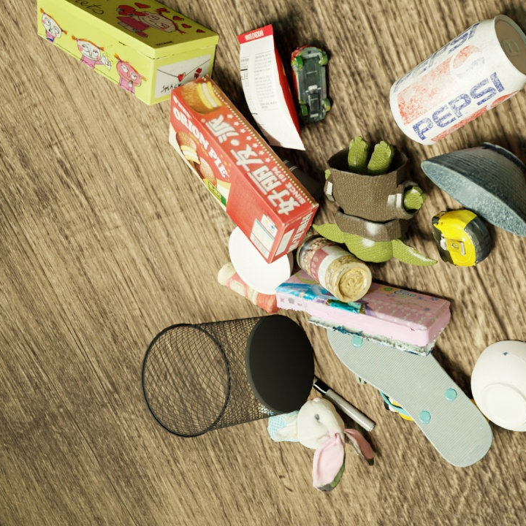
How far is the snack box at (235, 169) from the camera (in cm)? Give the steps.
Edges: (173, 89), (301, 243)
Actual span ≈ 26.3 cm
Apparent span = √((301 − 173)² + (243 − 89)²) = 200 px
Focal length ≈ 670 px
Distance from the camera = focal length × actual span / apparent span = 670 × 26.3 / 200 = 88.1 cm
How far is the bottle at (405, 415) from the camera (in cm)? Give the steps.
Edges: (384, 403), (478, 410)
Actual span ≈ 12.8 cm
Apparent span = √((478 − 384)² + (410 − 403)²) = 94 px
Distance from the camera = focal length × actual span / apparent span = 670 × 12.8 / 94 = 91.2 cm
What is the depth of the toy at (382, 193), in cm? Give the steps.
Edges: (380, 141), (379, 262)
Actual span ≈ 14.5 cm
Apparent span = √((380 − 379)² + (262 − 141)²) = 121 px
Distance from the camera = focal length × actual span / apparent span = 670 × 14.5 / 121 = 80.3 cm
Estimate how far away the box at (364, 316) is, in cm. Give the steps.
Edges: (279, 285), (444, 329)
Actual span ≈ 22.4 cm
Apparent span = √((444 − 279)² + (329 − 285)²) = 171 px
Distance from the camera = focal length × actual span / apparent span = 670 × 22.4 / 171 = 87.8 cm
